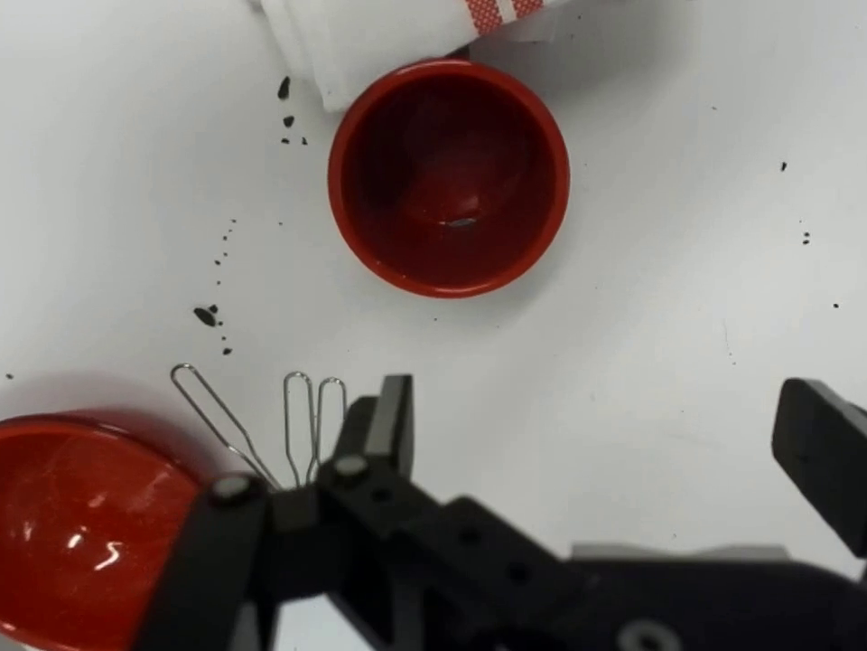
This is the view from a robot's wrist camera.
shallower of the folded towel and the red cup = folded towel
the red cup width (mm) = 92
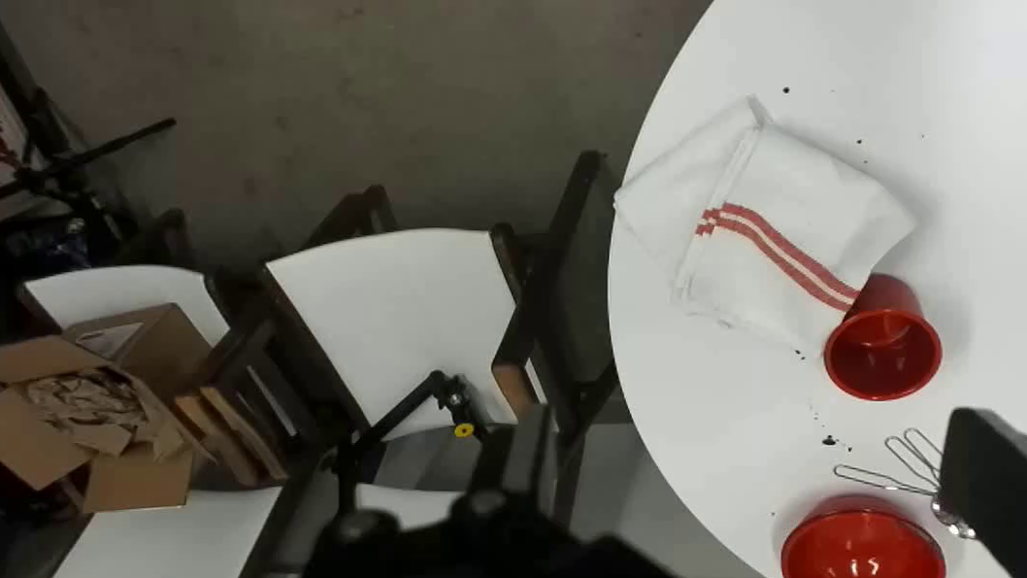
the cloth width (mm) = 210
